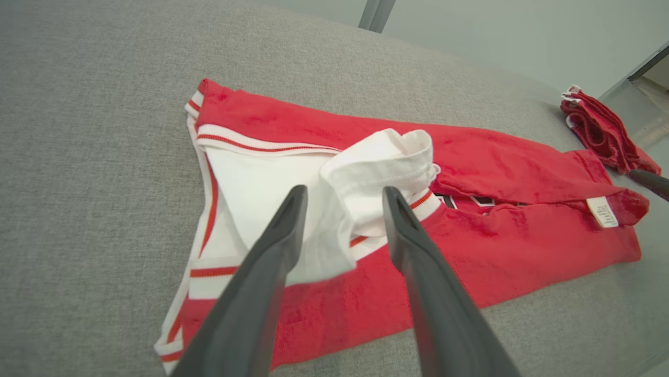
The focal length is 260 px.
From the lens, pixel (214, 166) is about six inches away.
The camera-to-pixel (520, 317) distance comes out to seven inches.
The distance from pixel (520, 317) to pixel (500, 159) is five inches.
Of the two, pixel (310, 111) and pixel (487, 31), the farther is pixel (487, 31).
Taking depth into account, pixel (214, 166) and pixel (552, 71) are forty-six inches apart.
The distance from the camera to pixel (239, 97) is seven inches.
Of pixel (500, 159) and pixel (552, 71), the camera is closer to pixel (500, 159).
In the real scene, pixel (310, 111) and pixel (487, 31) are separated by thirty-one inches, point to point.
